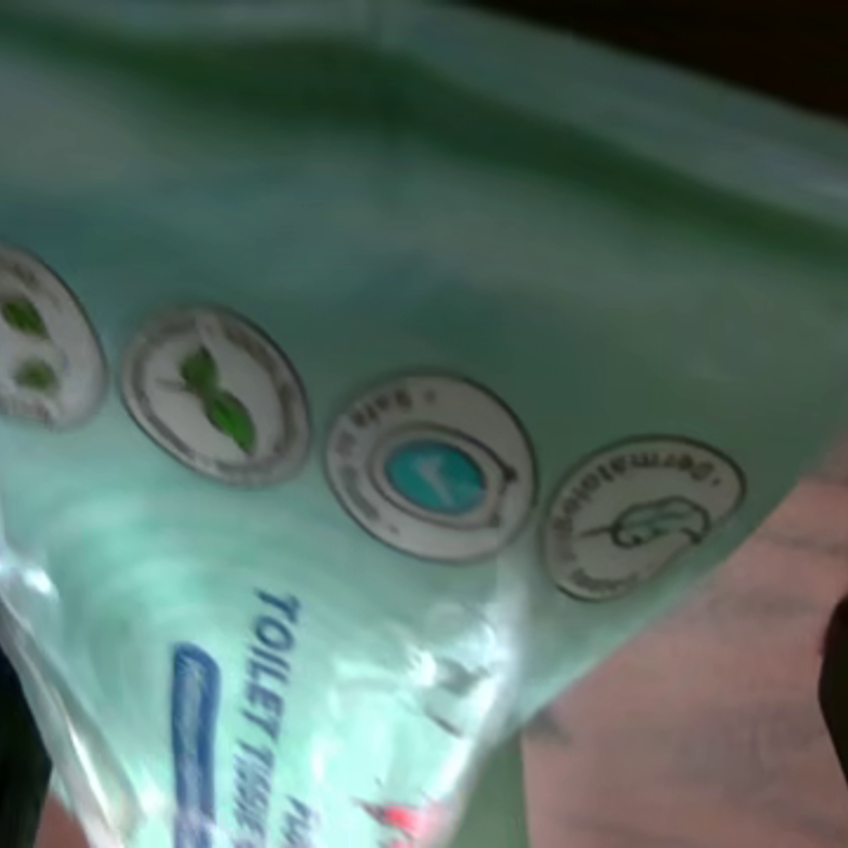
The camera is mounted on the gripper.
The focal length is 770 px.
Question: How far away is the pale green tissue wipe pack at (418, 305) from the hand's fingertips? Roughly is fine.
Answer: Approximately 5 cm.

